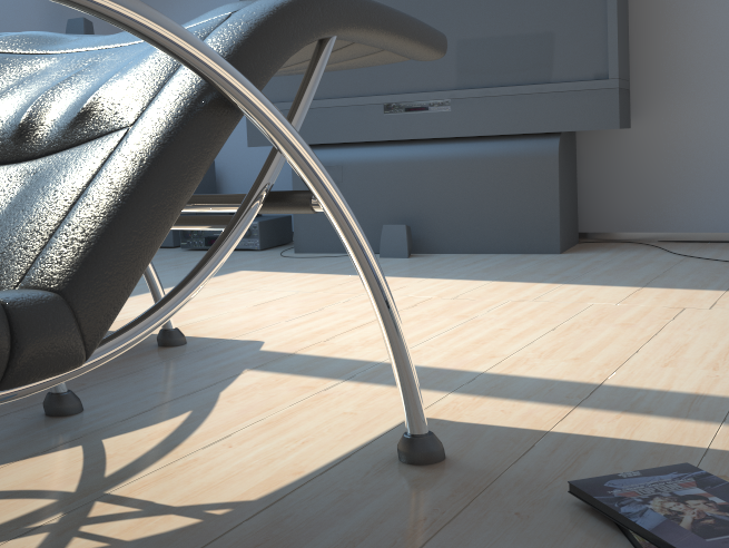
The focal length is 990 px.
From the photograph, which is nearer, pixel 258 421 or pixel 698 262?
pixel 258 421

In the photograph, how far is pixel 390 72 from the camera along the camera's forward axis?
4.28 meters

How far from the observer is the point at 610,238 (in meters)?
4.42

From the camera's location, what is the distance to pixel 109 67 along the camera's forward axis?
51.1 inches

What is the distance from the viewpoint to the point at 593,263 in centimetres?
373

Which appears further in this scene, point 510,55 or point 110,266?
point 510,55

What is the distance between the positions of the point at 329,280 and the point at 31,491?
218 centimetres

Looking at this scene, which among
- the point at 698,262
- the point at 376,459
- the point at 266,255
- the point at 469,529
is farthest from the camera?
the point at 266,255

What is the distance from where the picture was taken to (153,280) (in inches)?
96.1

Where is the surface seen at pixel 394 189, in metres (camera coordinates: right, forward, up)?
(0.13, 4.29, 0.37)

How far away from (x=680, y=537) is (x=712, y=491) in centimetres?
16

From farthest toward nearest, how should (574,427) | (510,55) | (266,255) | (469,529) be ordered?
(266,255) → (510,55) → (574,427) → (469,529)

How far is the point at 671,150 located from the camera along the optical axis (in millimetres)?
4250

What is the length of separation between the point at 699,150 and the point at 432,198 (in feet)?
3.72

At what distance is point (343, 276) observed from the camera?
367cm

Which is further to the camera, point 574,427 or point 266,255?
point 266,255

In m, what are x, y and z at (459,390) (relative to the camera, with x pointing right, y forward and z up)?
(0.19, 1.96, -0.23)

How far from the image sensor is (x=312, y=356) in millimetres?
2317

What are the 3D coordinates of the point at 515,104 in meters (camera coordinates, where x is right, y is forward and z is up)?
(0.62, 4.07, 0.70)

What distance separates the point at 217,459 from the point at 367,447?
244 mm

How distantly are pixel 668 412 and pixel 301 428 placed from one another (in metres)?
0.64

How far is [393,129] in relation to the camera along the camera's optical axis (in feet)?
14.1

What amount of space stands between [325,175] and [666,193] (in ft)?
10.9
